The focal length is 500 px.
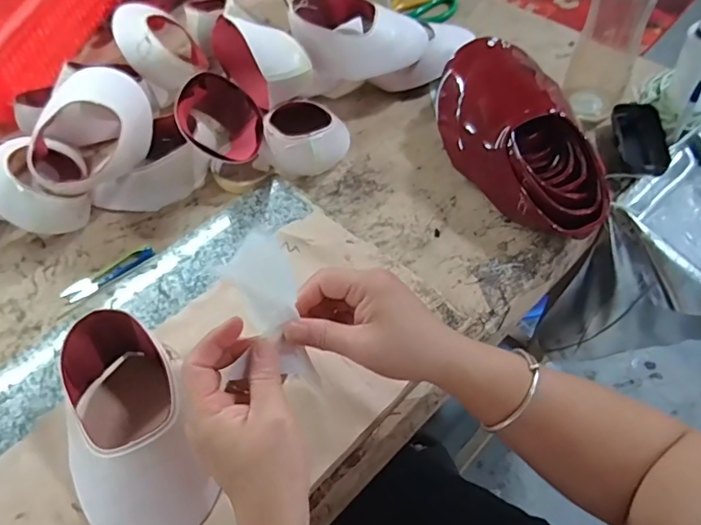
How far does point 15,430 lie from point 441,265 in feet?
1.395

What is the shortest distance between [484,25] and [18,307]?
0.726m

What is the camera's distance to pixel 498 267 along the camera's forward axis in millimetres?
510

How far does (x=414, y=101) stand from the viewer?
26.24 inches

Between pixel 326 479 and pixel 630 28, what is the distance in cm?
55.5

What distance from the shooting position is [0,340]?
53.3 centimetres

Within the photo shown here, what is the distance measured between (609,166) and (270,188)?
397 millimetres

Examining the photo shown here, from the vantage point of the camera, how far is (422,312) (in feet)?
1.110

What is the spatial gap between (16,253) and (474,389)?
0.547 m

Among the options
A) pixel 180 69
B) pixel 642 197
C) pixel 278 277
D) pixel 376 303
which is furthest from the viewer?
pixel 180 69

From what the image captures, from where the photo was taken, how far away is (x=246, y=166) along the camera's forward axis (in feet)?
2.080

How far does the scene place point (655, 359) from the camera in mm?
1113

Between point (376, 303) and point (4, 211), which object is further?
point (4, 211)

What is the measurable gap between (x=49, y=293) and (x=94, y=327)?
16.1 centimetres

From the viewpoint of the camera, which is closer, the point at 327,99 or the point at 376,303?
the point at 376,303

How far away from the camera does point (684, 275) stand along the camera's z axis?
504 mm

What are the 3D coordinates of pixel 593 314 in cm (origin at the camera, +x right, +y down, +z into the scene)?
(32.1, 6.8, 63.8)

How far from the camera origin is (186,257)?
545 mm

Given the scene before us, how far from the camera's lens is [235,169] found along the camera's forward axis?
2.047ft

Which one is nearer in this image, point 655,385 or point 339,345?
point 339,345

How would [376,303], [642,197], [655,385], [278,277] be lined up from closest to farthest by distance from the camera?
[376,303]
[278,277]
[642,197]
[655,385]

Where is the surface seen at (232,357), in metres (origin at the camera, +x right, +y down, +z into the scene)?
(-0.078, 0.064, 0.337)

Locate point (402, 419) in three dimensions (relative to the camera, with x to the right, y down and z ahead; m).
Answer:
(0.047, 0.141, 0.440)
